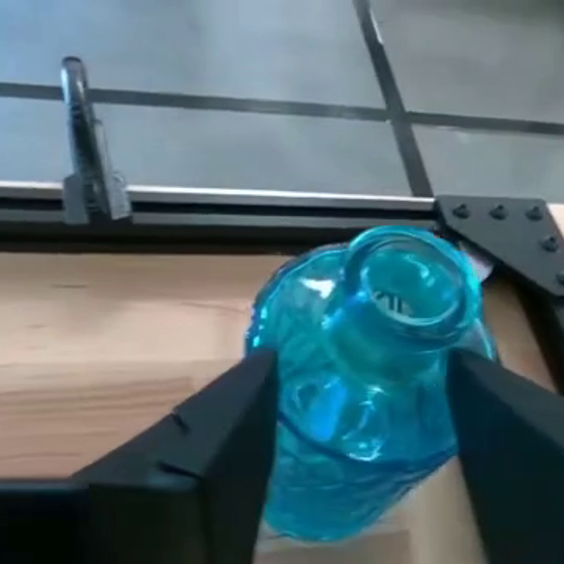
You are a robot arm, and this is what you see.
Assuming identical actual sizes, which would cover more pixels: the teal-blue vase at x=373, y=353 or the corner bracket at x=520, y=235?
the teal-blue vase
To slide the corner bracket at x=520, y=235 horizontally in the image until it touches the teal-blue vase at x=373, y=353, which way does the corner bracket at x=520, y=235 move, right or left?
left
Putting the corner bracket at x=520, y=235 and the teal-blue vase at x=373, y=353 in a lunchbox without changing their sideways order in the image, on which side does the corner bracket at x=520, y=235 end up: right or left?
right
